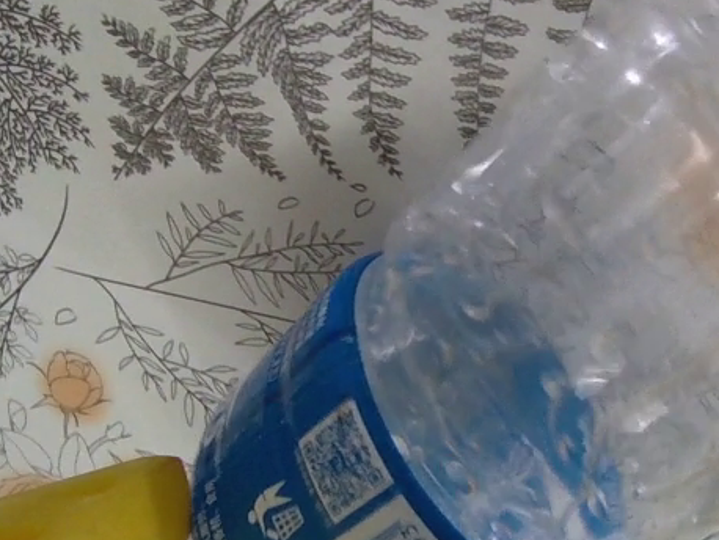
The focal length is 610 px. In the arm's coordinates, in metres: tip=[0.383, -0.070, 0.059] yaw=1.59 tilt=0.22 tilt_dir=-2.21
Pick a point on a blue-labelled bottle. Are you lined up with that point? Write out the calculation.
Blue-labelled bottle: pixel (569, 272)
Spot straight below the gripper: (459, 480)
Gap right in the image ~ 0.015 m
Gap up in the image ~ 0.024 m
Image right, in the arm's axes = (cos(yaw), sin(yaw)) = (cos(1.59), sin(1.59)) = (-0.019, 1.000)
Image up, in the arm's axes = (-sin(yaw), cos(yaw)) = (-1.000, -0.019)
Move = gap right * image right + gap up * image up = 0.015 * (-0.019, 1.000) + 0.024 * (-1.000, -0.019) = (-0.024, 0.015) m
Goal = tip + move = (0.383, -0.070) + (-0.024, 0.015) = (0.359, -0.055) m
Distance to move = sqrt((-0.024)**2 + 0.015**2) = 0.028 m
Lined up (within 0.02 m)? 0.028 >= 0.02, so no
